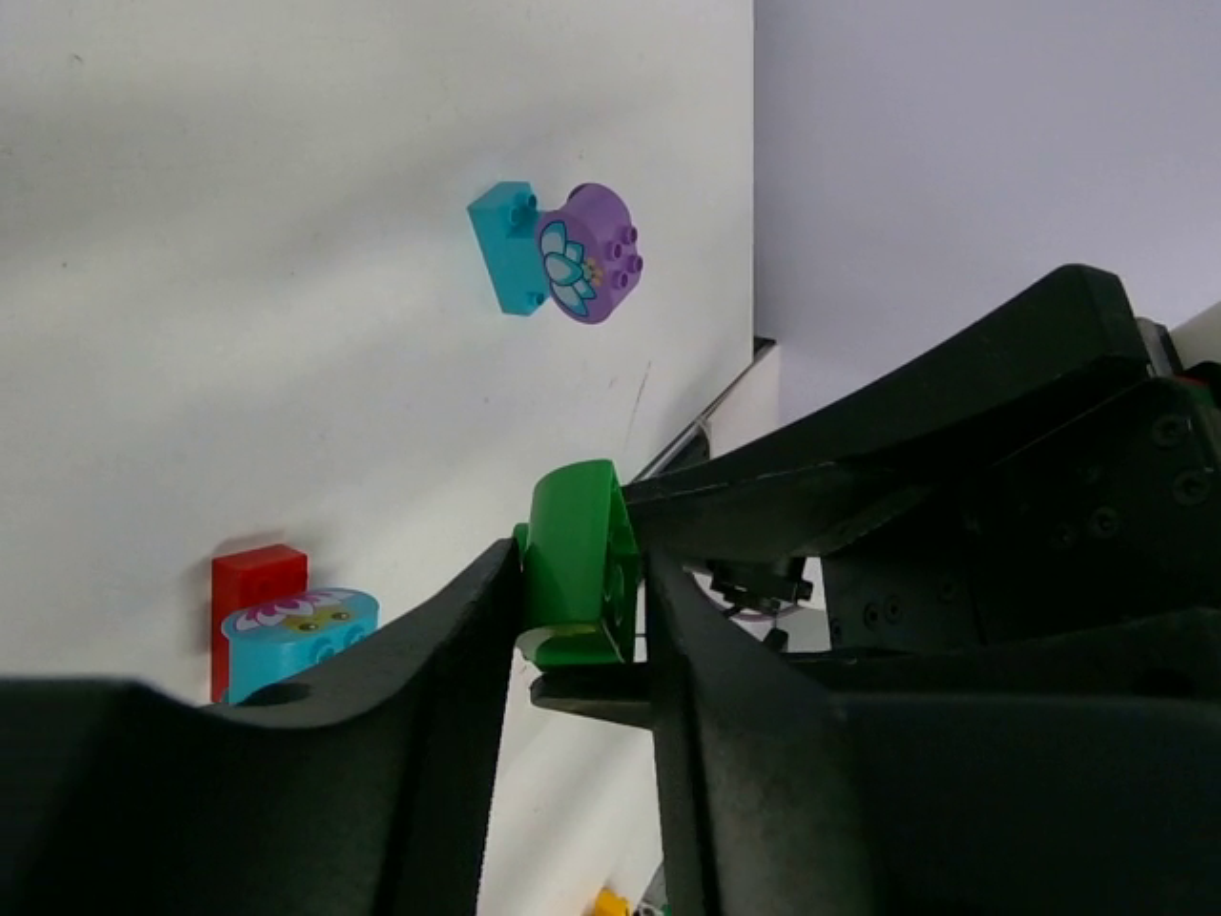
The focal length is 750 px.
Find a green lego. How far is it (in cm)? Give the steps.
Pixel: (577, 558)
Edges: (574, 463), (581, 665)
Size in pixels = sqrt((581 - 574)^2 + (665 - 463)^2) = 202 px
True size: about 3.9 cm
Distance from the camera = focal length * true size / size in pixels = 750 * 3.9 / 202 = 14.5 cm
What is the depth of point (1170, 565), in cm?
11.5
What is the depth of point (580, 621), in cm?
13.0
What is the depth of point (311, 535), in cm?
33.7
